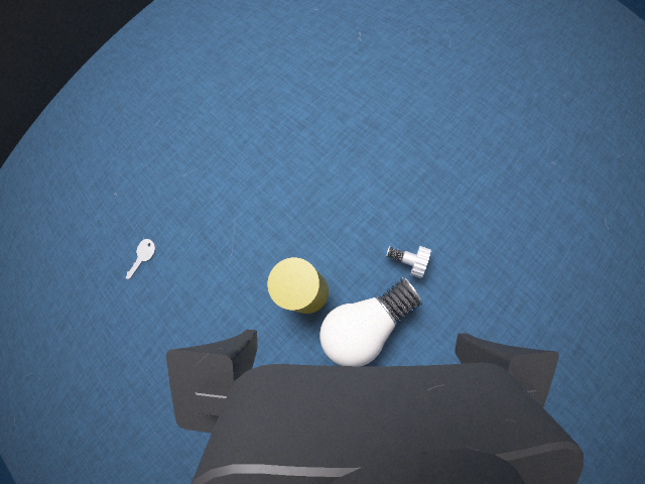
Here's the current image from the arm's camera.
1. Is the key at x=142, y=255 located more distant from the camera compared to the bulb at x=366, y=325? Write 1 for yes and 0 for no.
1
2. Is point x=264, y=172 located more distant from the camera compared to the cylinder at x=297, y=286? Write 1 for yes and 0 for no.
1
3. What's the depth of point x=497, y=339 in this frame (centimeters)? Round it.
26 centimeters
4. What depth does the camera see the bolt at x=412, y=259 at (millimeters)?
269 millimeters
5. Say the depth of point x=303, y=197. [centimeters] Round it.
31 centimeters
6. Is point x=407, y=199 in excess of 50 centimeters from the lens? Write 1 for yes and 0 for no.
0
